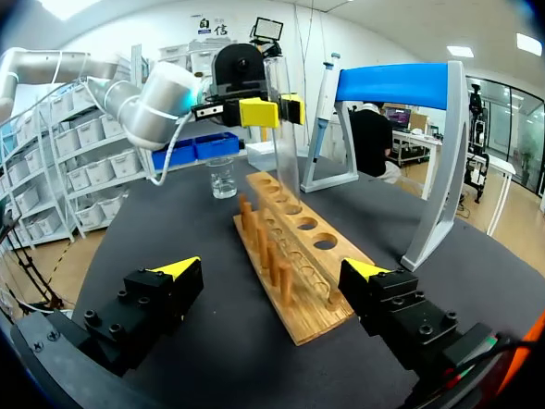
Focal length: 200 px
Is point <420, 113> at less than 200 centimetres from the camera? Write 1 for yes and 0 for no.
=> 0
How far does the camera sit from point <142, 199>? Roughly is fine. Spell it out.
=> forty-seven centimetres
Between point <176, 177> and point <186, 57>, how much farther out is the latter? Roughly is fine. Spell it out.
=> seventy-one centimetres
